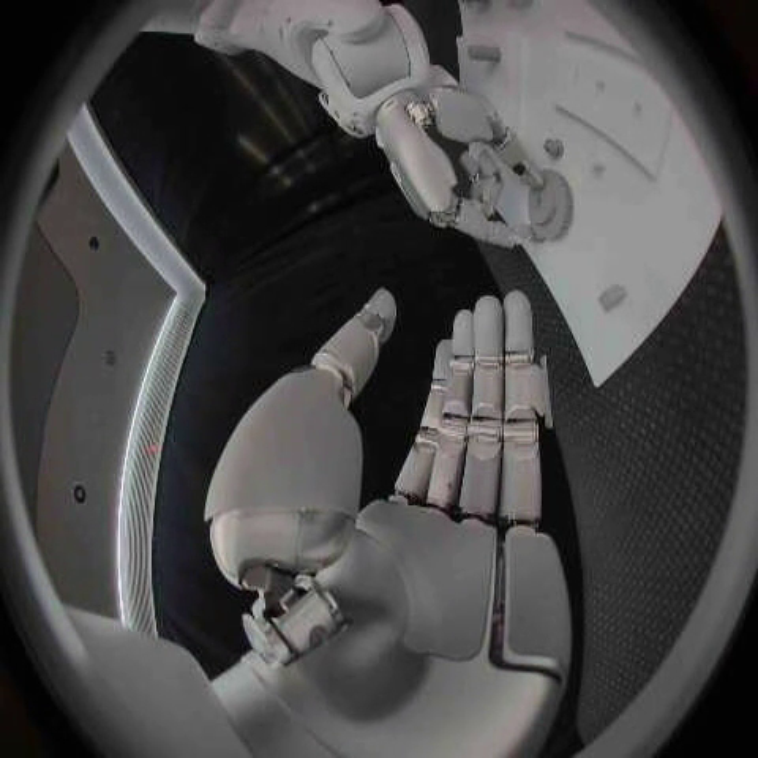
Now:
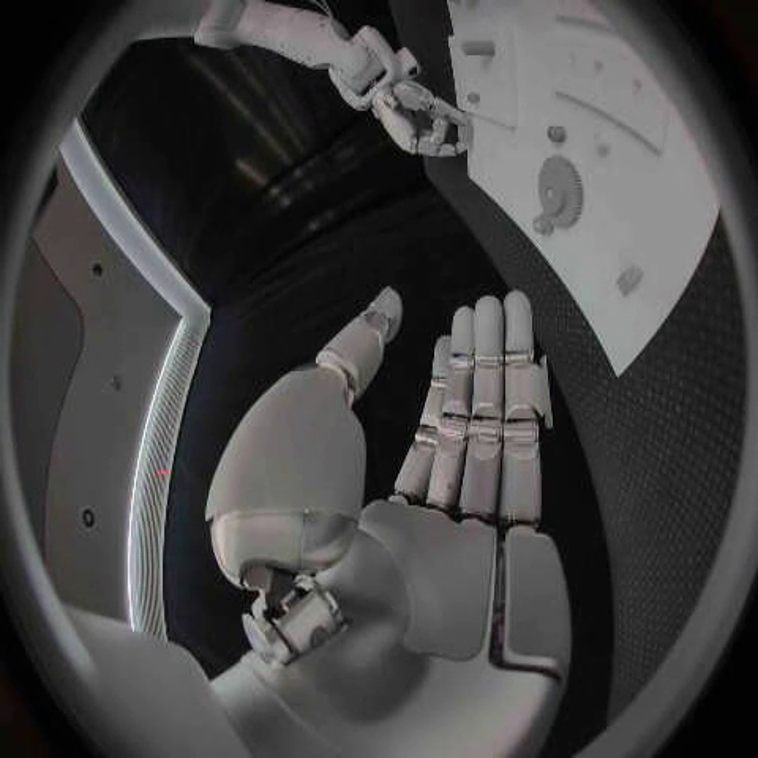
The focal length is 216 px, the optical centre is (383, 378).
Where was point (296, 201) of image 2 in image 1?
[297, 182]
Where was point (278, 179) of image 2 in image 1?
[280, 159]
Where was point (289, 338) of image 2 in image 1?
[284, 320]
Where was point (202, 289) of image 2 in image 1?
[198, 265]
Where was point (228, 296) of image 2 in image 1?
[224, 273]
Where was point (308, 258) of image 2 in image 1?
[307, 240]
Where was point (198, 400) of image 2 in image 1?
[191, 376]
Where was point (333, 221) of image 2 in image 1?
[334, 205]
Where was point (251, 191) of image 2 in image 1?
[252, 169]
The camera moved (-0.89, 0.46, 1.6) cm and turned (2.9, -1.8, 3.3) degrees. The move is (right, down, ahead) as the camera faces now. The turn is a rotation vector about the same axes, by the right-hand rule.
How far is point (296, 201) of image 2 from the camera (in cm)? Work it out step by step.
Same point in image 1: (297, 182)
Lens distortion: too large to triangulate
Estimated depth ≈ 119.5 cm
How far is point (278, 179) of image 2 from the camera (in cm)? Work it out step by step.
Same point in image 1: (280, 159)
Lens distortion: too large to triangulate
Estimated depth ≈ 105.2 cm
